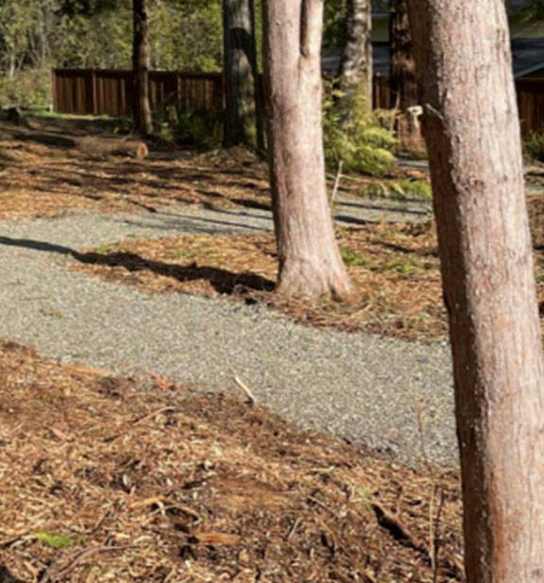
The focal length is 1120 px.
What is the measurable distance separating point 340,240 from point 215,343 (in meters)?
3.81

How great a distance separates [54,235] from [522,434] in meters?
9.04

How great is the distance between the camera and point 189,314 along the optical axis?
25.0 ft

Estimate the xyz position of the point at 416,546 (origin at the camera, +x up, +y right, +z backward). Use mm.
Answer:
(-848, 486, -3839)

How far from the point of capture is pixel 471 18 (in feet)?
6.89

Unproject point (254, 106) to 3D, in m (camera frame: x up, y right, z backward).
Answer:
(3.09, -0.29, -18.52)

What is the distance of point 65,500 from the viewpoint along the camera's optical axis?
4170mm

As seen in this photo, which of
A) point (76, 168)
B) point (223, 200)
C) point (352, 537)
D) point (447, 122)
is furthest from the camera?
point (76, 168)

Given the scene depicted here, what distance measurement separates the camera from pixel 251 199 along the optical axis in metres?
13.8

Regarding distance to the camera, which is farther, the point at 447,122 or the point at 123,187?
the point at 123,187

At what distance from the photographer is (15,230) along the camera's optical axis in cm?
1115

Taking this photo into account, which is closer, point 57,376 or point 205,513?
point 205,513

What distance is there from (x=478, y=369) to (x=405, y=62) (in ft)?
57.4

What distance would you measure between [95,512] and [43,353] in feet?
8.68

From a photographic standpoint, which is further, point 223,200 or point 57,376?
point 223,200

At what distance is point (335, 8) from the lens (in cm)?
2851

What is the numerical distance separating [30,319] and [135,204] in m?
5.82

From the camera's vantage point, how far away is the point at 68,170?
636 inches

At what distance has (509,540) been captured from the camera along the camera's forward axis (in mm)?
2267

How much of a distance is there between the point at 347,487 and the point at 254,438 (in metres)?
0.76

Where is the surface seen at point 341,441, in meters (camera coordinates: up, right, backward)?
(-0.67, 0.31, -5.10)

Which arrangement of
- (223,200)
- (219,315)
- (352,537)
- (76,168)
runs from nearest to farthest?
(352,537) → (219,315) → (223,200) → (76,168)

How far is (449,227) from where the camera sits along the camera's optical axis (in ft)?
7.19
